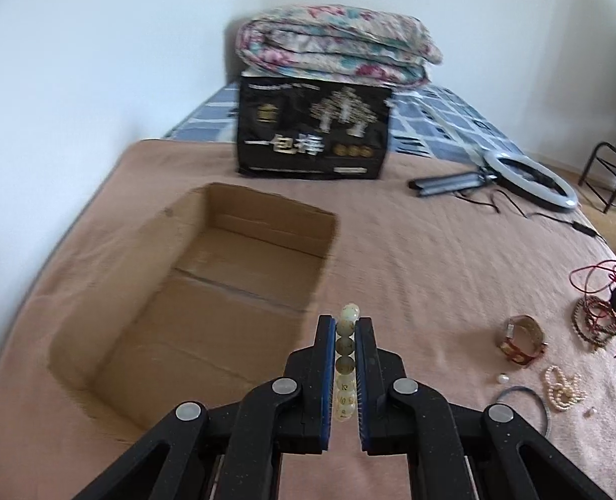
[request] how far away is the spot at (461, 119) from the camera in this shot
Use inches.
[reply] 36.0
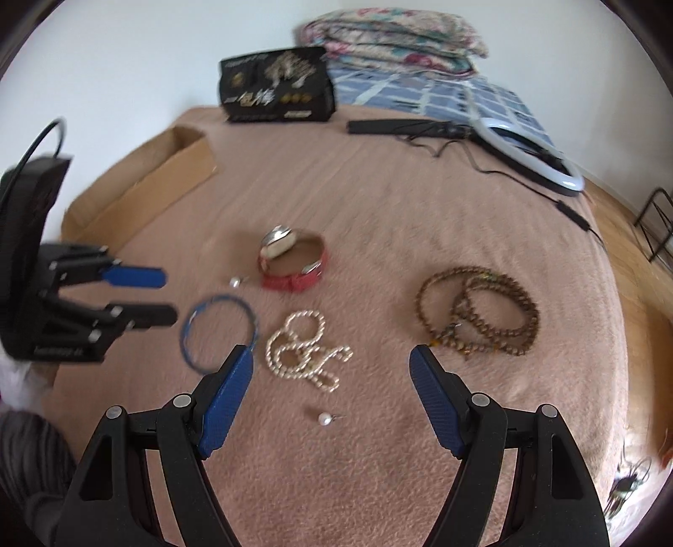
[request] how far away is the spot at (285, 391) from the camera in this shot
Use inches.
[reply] 6.4
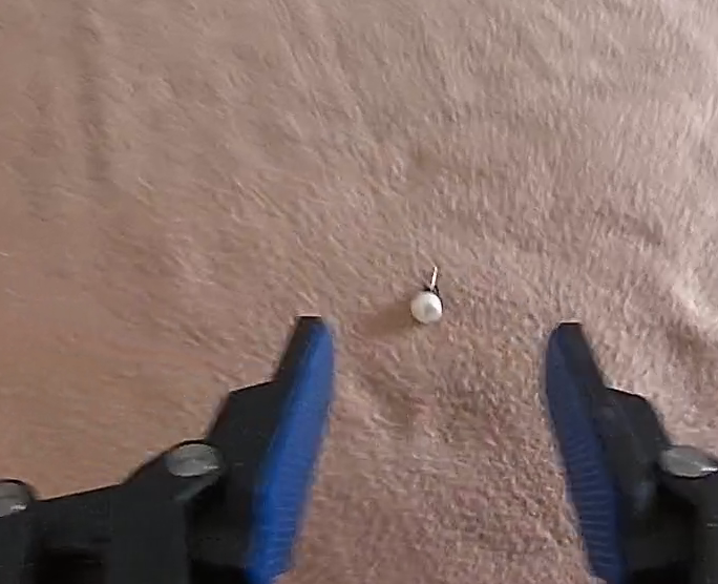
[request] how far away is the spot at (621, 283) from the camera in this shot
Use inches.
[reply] 7.8
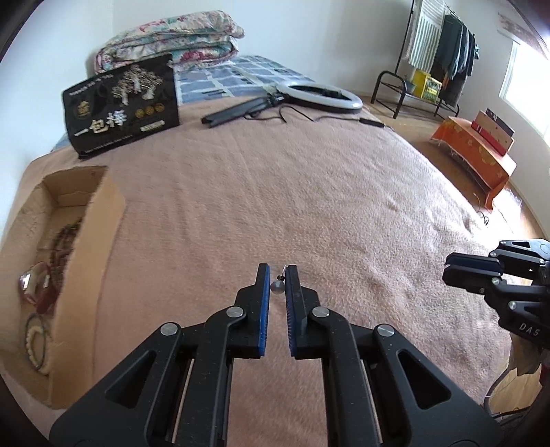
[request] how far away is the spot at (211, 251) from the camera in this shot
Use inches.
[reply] 7.8
